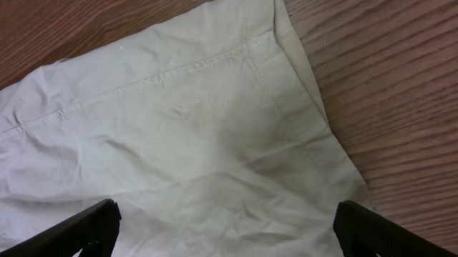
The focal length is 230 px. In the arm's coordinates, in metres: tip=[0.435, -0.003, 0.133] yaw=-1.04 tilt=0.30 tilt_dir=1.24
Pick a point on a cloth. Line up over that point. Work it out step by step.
Cloth: at (169, 124)
Where the gripper would land: (255, 136)
Error right in the image ≈ -0.089 m
Error up in the image ≈ 0.009 m
Image right, in the arm's axes = (cos(yaw), sin(yaw)) = (cos(-1.04), sin(-1.04)) = (0.506, -0.862)
Image up, in the arm's axes = (-sin(yaw), cos(yaw)) = (0.862, 0.506)
Move = error right · image right + error up · image up = -0.089 · (0.506, -0.862) + 0.009 · (0.862, 0.506) = (-0.037, 0.081) m
New position = tip + move = (0.435, -0.003) + (-0.037, 0.081) = (0.398, 0.078) m
Distance to move = √((-0.037)² + 0.081²) = 0.089 m
Lined up to begin with (within 0.02 m)? 0.089 ≥ 0.02, so no
